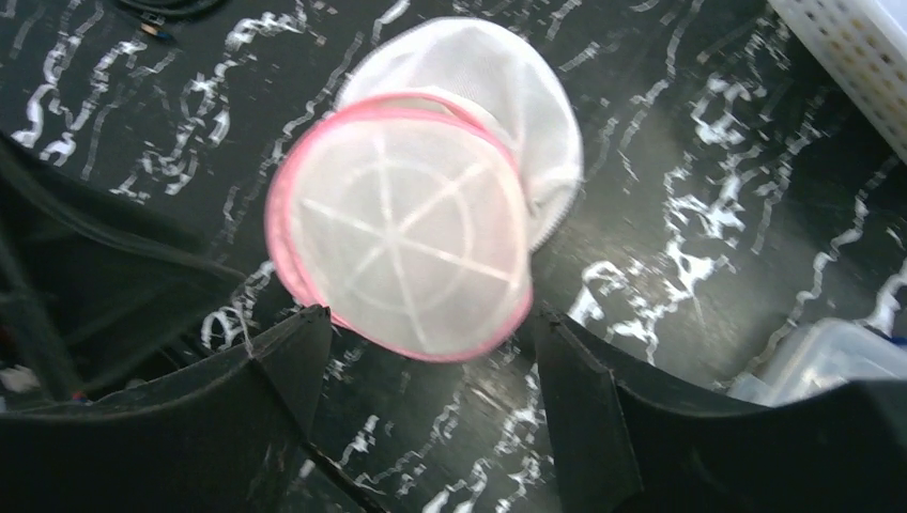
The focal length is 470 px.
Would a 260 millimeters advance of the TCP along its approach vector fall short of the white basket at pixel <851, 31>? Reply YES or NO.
NO

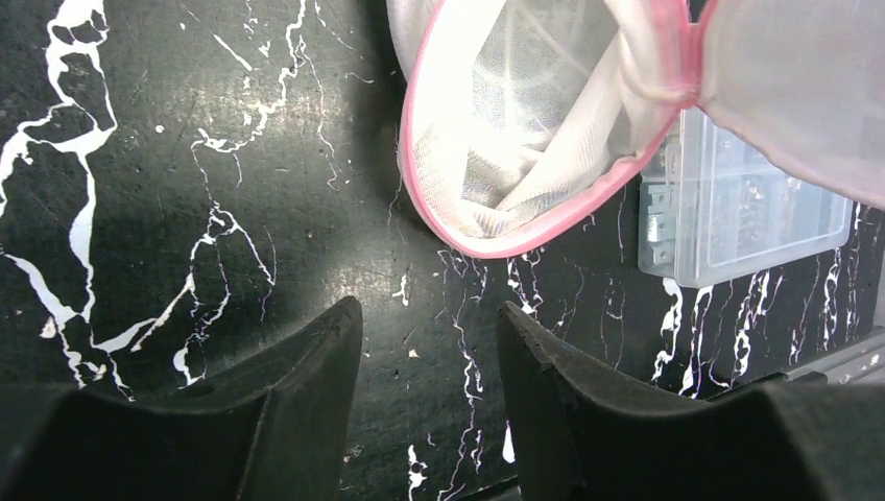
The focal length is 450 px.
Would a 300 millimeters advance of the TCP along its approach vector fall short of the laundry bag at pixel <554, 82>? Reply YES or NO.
NO

